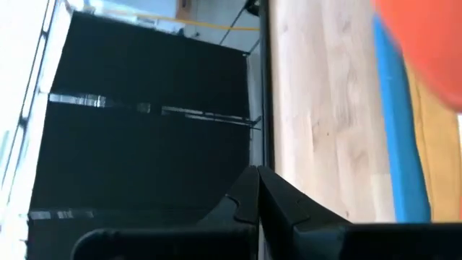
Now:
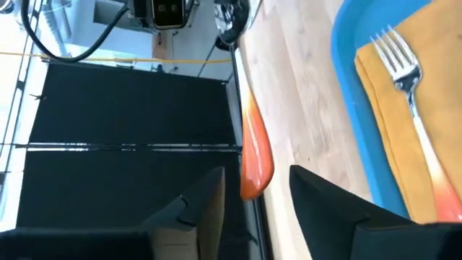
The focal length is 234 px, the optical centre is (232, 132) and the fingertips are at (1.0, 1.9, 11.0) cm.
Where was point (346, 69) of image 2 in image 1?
[388, 42]
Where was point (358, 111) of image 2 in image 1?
[392, 87]
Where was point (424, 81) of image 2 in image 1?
out of view
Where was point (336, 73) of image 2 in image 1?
[376, 47]
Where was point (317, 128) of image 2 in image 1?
[342, 102]
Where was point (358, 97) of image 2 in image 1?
[394, 72]
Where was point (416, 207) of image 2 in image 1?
[438, 190]
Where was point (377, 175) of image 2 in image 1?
[400, 158]
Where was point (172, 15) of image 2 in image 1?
out of view
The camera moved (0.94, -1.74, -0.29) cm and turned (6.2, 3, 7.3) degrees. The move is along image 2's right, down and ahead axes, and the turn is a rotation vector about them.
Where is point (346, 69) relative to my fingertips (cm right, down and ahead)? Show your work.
In image 1: (388, 42)
Lens distortion: small, but the point shifts too little to triangulate reliably
Depth by eye ≈ 27.8 cm
Right of the camera = (x - centre x) × depth / focal length = (346 - 232) × 27.8 / 234 = 13.5 cm
Down from the camera = (y - centre y) × depth / focal length = (69 - 132) × 27.8 / 234 = -7.5 cm
Offset = (right, down, depth) - fingertips = (13.5, -7.5, 27.8) - (1.0, 1.9, 11.0) = (12.5, -9.4, 16.8) cm
Between the fingers? no
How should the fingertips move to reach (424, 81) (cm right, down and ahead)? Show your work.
In image 1: out of view, so can't triangulate
Depth by eye ≈ 20.9 cm
Right of the camera ≈ 17.4 cm
Down from the camera ≈ -4.6 cm
Offset = (right, down, depth) - fingertips = (17.4, -4.6, 20.9) - (1.0, 1.9, 11.0) = (16.4, -6.5, 9.9) cm
Between the fingers? no
